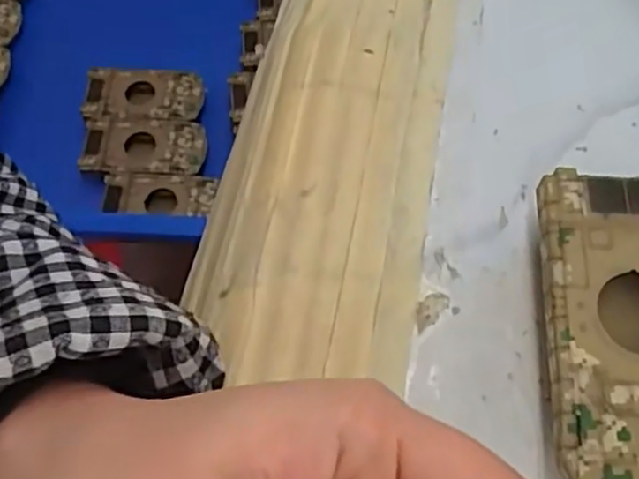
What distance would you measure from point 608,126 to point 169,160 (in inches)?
15.17

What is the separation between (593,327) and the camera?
0.197 metres

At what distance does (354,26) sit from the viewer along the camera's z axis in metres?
0.260

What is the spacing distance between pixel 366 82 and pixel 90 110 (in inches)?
15.15

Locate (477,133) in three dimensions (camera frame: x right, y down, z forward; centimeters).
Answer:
(6.0, -4.0, 25.0)

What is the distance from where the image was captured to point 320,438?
0.499 ft

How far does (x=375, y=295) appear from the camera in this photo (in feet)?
0.730

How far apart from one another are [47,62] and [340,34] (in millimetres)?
488

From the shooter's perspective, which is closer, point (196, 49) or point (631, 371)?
point (631, 371)

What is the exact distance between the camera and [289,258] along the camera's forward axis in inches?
8.79

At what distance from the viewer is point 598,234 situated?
206 mm

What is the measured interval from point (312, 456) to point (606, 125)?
0.171 meters

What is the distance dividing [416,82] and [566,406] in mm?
129

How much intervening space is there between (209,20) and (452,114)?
48.0 cm

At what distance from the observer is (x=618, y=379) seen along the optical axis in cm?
19.0

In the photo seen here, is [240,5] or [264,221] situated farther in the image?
[240,5]

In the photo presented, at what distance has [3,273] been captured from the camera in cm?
19.7

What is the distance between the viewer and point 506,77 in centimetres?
25.7

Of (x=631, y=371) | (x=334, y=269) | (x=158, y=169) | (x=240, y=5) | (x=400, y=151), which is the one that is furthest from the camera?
(x=240, y=5)

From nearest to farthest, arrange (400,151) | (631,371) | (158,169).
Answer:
(631,371) → (400,151) → (158,169)

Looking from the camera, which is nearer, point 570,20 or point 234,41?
point 570,20

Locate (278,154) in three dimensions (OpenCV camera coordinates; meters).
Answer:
(-0.014, -0.031, 0.242)

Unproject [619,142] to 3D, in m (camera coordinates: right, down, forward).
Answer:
(0.112, -0.037, 0.246)
